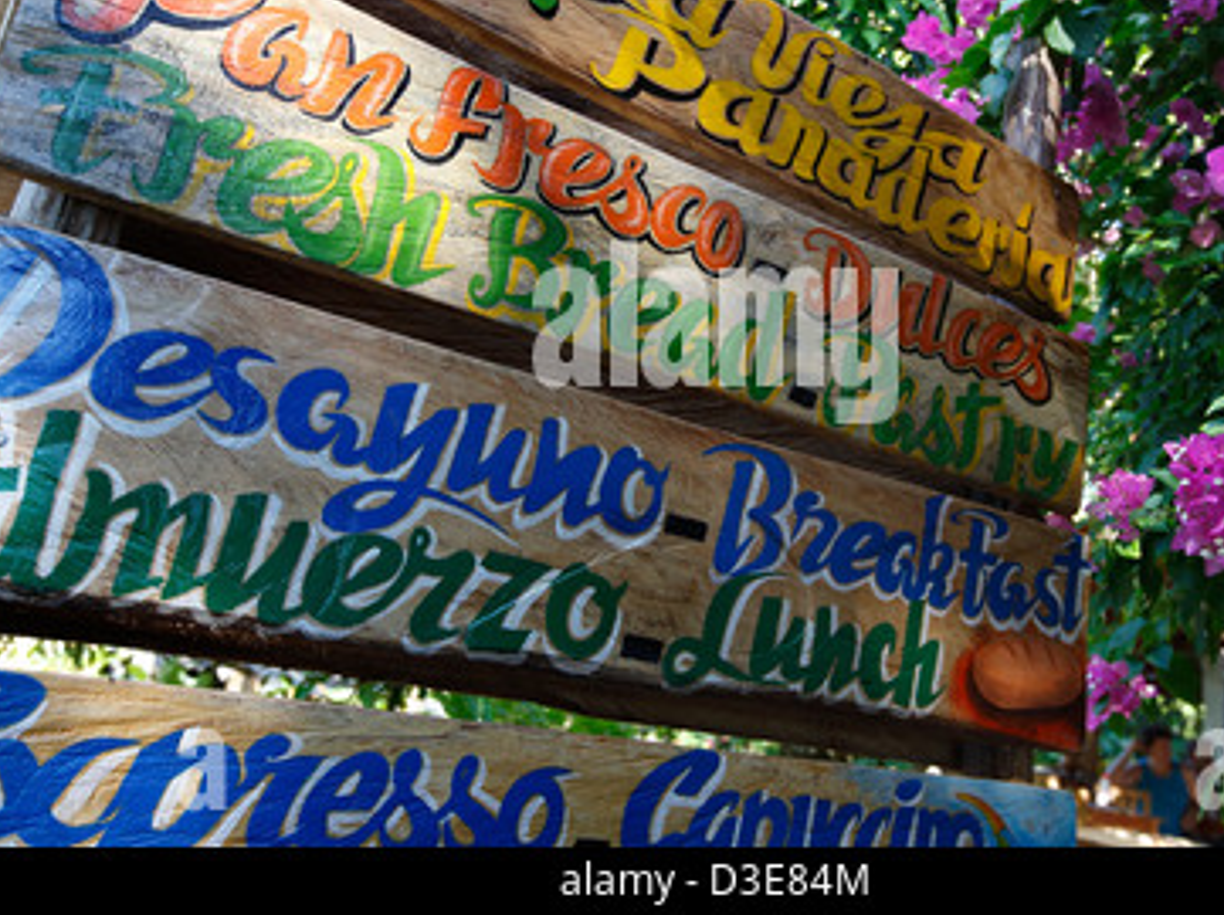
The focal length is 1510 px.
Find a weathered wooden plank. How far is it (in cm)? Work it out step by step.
Location: (496, 208)
Opposite edges: (18, 15), (1076, 442)
Span in the image = √((1076 − 18)² + (442 − 15)²) = 1141 px
True span ≈ 94.3 cm
Distance from the camera = focal length × true span / span in the image = 1510 × 94.3 / 1141 = 124.8 cm
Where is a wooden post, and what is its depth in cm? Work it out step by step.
Location: (1042, 150)
Opposite edges: (995, 774), (1035, 42)
Span in the image = √((1035 − 995)² + (774 − 42)²) = 733 px
True span ≈ 85.3 cm
Distance from the camera = focal length × true span / span in the image = 1510 × 85.3 / 733 = 175.7 cm
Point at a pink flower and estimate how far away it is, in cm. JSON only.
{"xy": [1222, 503], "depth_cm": 158.0}
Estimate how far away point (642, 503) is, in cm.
129.2
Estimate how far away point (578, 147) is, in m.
1.326
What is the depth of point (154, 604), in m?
1.083
